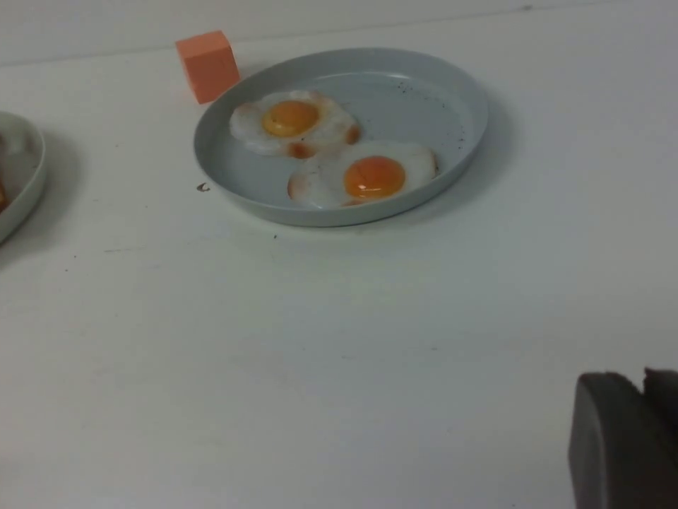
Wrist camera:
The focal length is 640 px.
### does the point at (90, 363) exceed 45 centimetres in distance from the camera
Answer yes or no.
No

### The point at (142, 66) is how far from the camera? Roughly is fine.
55 centimetres

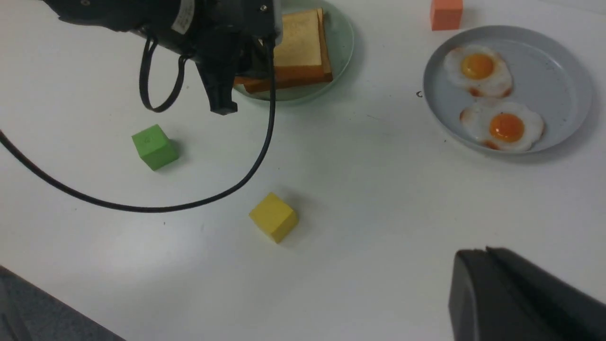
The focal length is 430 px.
### does the point at (463, 271) exceed 6.6 centimetres in distance from the camera
Answer yes or no.
Yes

### The point at (13, 307) is how far from the camera? Roughly is fine.
51 centimetres

